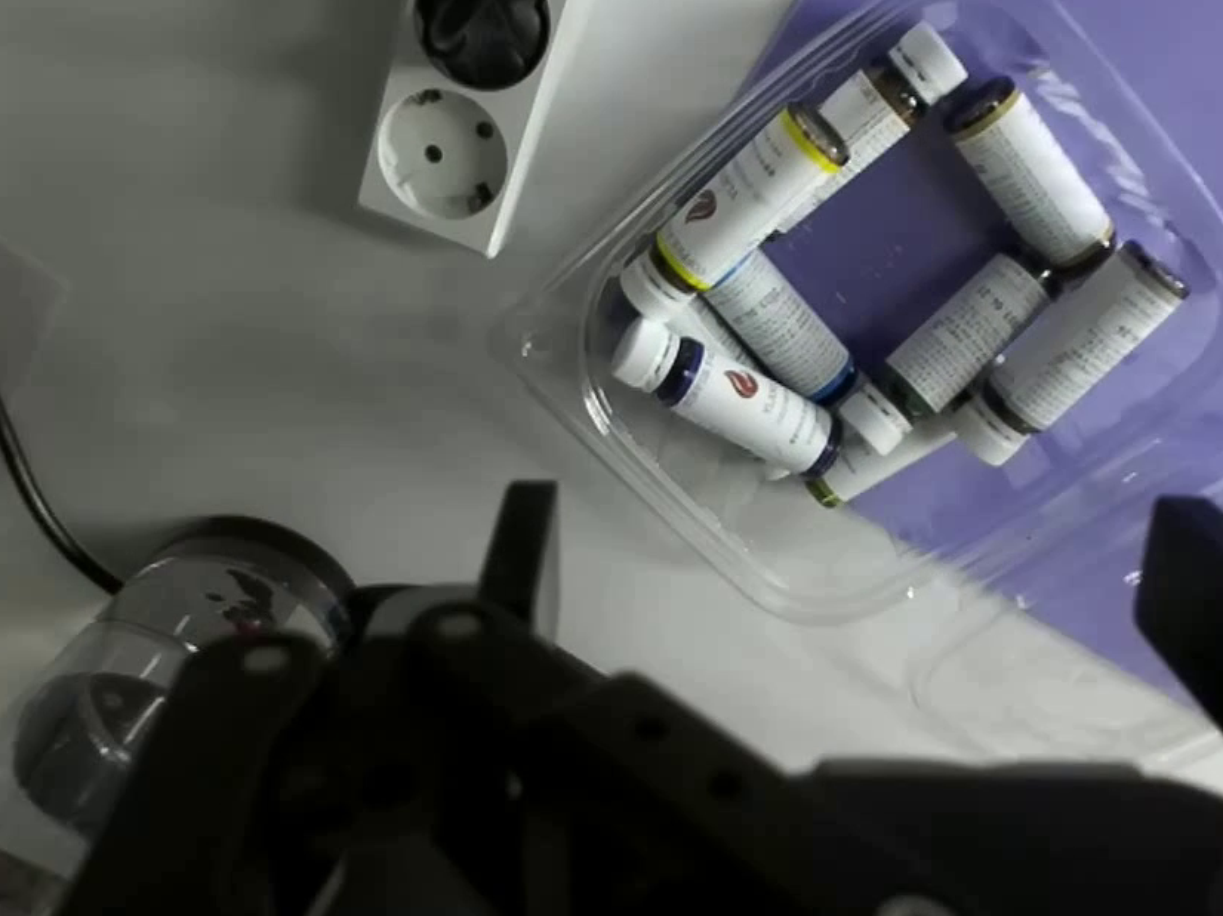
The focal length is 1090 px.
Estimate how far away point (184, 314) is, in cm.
40.7
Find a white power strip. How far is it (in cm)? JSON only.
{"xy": [452, 133], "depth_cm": 34.2}
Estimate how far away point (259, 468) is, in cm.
43.2
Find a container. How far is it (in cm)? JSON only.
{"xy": [893, 244], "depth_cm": 36.1}
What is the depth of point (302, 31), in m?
0.358
